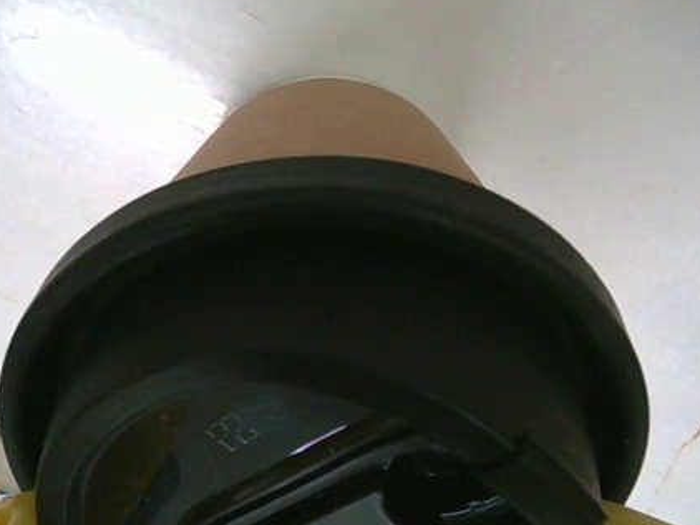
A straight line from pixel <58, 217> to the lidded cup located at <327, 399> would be 142 millimetres long.
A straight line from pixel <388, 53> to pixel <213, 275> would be 101 millimetres long.
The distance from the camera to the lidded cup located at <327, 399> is 65 millimetres.
